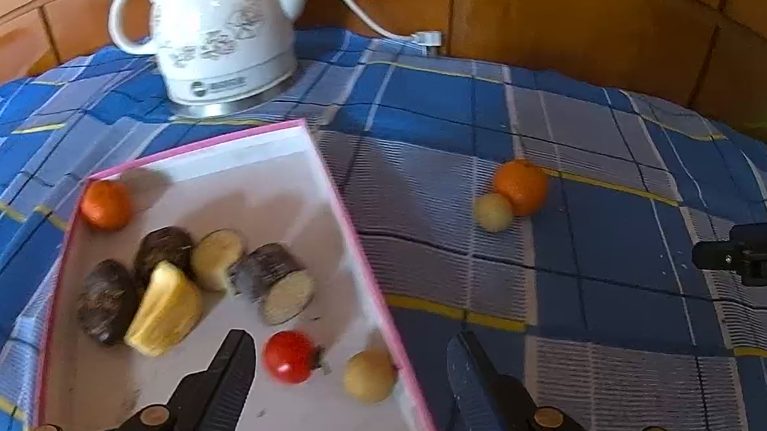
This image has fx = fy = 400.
the red tomato located at (x=289, y=352) how wide
Answer in centimeters. Leave out the unit.
=> 2.6
Farther one, the white kettle located at (x=221, y=40) or the small yellow fruit located at (x=494, y=215)?
=> white kettle
Which is farther out, the orange located at (x=519, y=180) or the red tomato located at (x=289, y=352)?
=> orange
